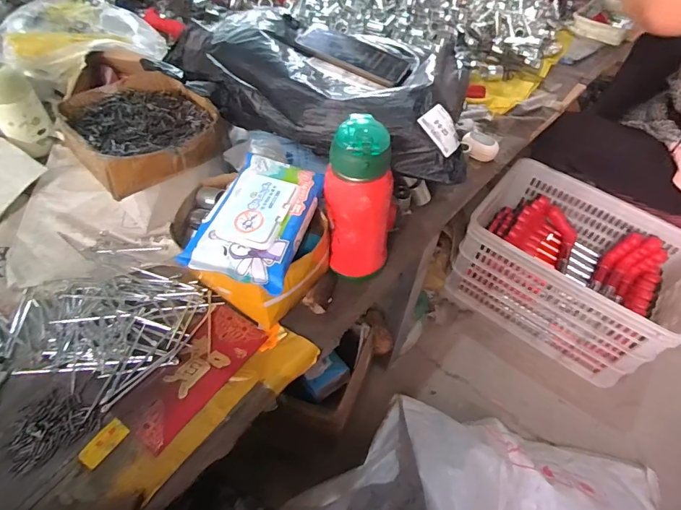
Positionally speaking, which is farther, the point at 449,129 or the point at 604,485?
the point at 604,485

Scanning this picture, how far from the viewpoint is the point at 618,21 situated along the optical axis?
3.619ft

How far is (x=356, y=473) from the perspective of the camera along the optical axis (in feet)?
2.789

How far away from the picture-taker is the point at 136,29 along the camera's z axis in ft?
2.189

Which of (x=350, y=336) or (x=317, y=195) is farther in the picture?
(x=350, y=336)

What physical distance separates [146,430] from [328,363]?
44.0 cm

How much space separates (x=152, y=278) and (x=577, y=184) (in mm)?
1154

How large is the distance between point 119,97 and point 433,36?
70.7cm

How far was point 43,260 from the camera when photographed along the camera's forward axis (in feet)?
1.798

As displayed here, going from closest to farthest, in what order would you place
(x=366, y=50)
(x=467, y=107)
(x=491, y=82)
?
(x=366, y=50), (x=467, y=107), (x=491, y=82)

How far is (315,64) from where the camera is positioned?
1.902 feet

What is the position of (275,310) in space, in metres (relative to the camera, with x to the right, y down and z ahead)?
(-0.076, 0.065, 0.487)

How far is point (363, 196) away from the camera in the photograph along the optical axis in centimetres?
45.4

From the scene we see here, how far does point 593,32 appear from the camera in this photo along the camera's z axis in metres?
1.055

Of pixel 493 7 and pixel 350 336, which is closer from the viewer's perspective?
pixel 350 336

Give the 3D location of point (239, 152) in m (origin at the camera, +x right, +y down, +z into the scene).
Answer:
(-0.133, -0.136, 0.553)

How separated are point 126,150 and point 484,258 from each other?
2.884 feet

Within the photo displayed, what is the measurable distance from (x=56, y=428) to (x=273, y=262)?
0.906 ft

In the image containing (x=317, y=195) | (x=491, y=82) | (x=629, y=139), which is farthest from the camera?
(x=629, y=139)

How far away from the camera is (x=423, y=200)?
25.29 inches

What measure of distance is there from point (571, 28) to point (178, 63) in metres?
0.993

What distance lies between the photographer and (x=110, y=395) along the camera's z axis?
0.446m

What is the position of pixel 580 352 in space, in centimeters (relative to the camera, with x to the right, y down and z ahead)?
(62.8, 25.4, 109.6)
